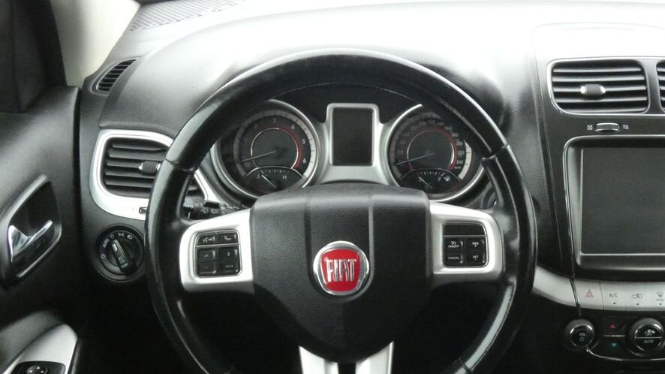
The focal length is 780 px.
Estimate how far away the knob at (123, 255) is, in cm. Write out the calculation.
Edges: (120, 227), (120, 276)
Actual size ≈ 6.1 cm
Size in pixels = 276 − 227 = 49 px
Depth = focal length × actual size ÷ size in pixels = 780 × 6.1 ÷ 49 = 97.1 cm
